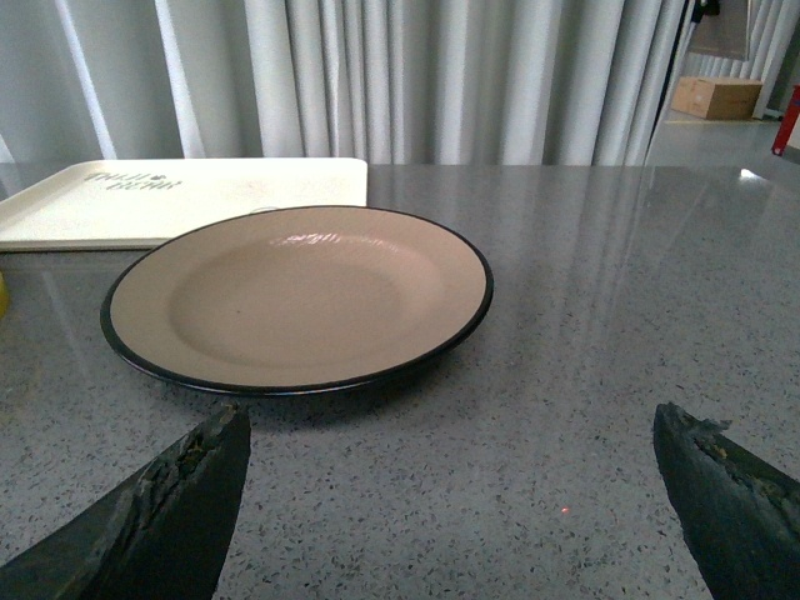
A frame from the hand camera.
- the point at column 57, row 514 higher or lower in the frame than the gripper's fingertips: lower
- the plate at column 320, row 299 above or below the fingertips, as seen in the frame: above
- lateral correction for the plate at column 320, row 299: 2.5 inches to the left
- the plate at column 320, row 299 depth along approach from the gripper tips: 8.7 inches
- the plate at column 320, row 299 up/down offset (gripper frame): 3.8 inches down
